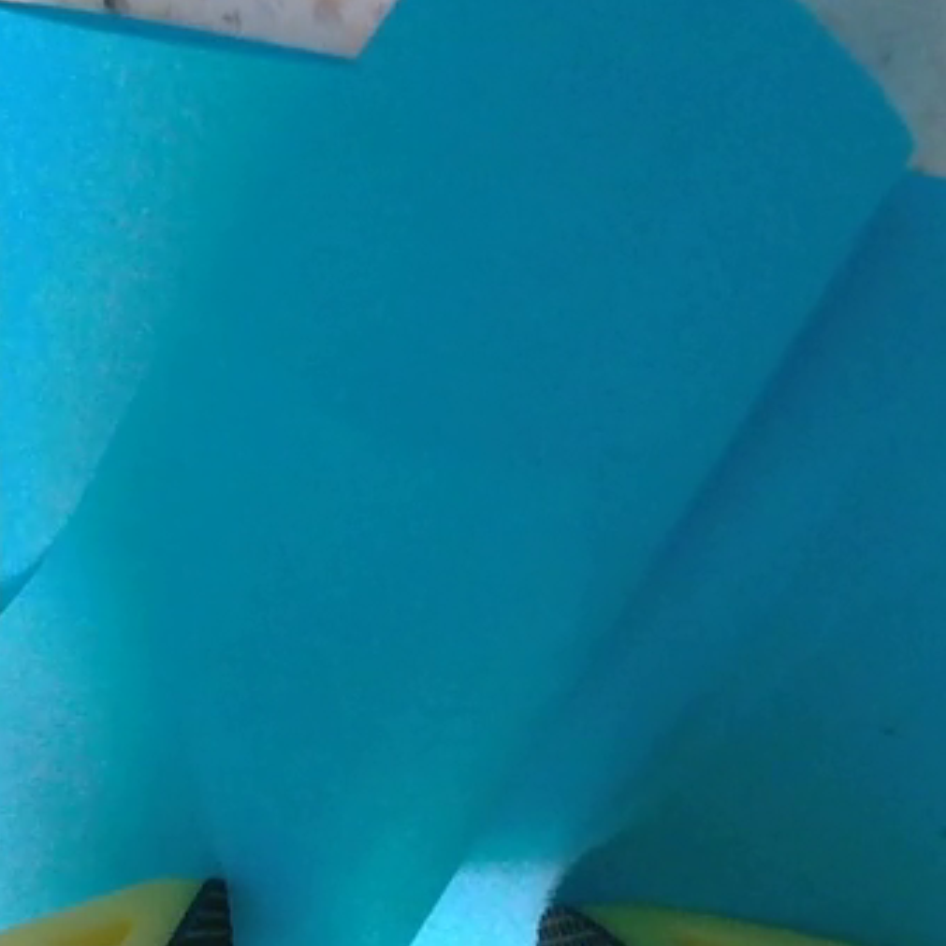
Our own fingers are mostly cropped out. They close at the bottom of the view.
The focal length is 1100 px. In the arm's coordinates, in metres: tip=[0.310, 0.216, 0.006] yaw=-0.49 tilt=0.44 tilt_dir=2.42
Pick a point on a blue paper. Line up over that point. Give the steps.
Blue paper: at (560, 545)
Spot straight below the gripper: (410, 933)
Gap right in the picture ≈ 0.012 m
Gap up in the picture ≈ 0.038 m
Picture right, in the arm's axes = (cos(yaw), sin(yaw)) = (cos(-0.49), sin(-0.49)) = (0.882, -0.471)
Picture up, in the arm's axes = (-sin(yaw), cos(yaw)) = (0.471, 0.882)
Move = gap right × picture right + gap up × picture up = 0.012 × (0.882, -0.471) + 0.038 × (0.471, 0.882) = (0.028, 0.028) m
Target = tip + move = (0.310, 0.216) + (0.028, 0.028) = (0.338, 0.244) m
Distance to move = √(0.028² + 0.028²) = 0.040 m
Lined up before the move (within 0.02 m)? 0.040 ≥ 0.02, so no
